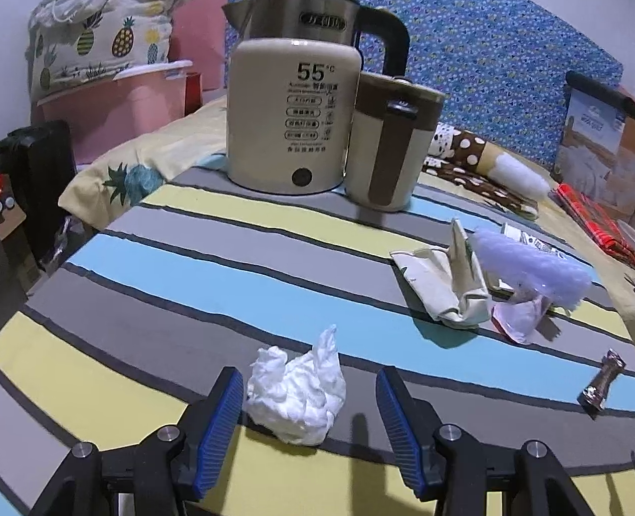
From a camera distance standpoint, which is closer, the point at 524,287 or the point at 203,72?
the point at 524,287

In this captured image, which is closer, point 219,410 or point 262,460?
point 219,410

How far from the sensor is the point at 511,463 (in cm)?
5.8

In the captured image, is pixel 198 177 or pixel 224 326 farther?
pixel 198 177

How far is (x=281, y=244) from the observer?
238mm

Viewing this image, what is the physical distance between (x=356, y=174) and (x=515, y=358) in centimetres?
22.1

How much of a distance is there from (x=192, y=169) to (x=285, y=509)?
35.0cm

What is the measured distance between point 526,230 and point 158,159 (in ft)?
2.04

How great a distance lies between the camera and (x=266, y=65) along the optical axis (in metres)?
0.23

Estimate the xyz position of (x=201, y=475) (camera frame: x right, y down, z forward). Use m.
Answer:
(-0.029, 0.053, 0.059)

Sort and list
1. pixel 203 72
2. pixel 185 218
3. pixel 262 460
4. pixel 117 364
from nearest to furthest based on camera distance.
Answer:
pixel 262 460 < pixel 117 364 < pixel 185 218 < pixel 203 72

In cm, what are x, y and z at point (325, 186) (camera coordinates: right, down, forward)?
(0.9, -7.6, 32.3)

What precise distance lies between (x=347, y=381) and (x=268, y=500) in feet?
0.24

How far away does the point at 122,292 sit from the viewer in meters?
0.17

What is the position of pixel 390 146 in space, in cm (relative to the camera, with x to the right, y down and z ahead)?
(5.9, -9.1, 23.4)

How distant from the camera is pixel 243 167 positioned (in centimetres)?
30.5

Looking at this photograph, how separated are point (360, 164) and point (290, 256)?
0.419 feet

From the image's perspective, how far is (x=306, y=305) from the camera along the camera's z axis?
191mm

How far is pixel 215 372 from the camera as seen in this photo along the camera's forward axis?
0.14 metres

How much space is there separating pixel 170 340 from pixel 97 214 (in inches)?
21.47

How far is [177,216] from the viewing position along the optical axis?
0.25 meters

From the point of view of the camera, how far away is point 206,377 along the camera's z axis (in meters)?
0.14

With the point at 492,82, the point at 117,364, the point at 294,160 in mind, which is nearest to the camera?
the point at 117,364
